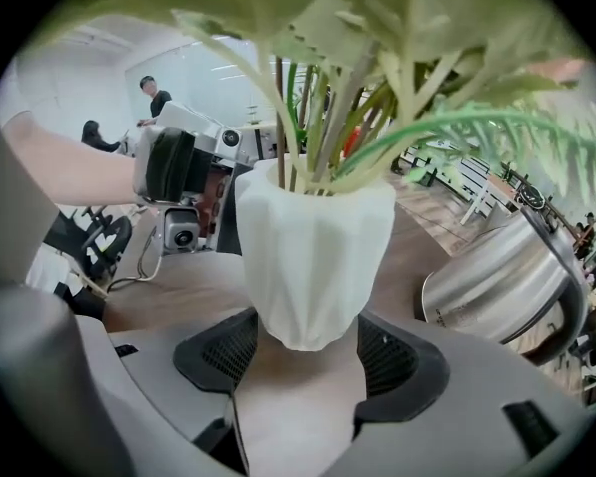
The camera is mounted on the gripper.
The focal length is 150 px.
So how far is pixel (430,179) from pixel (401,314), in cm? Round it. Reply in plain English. Going straight from pixel (430,179) to pixel (401,314) covers 292 centimetres.
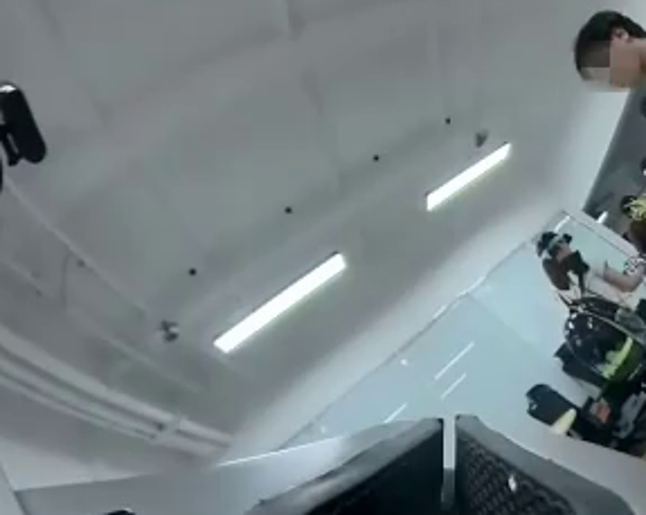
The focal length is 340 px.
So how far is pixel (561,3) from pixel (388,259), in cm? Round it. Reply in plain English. Going straight from pixel (561,3) to pixel (388,259) covers 333 centimetres.
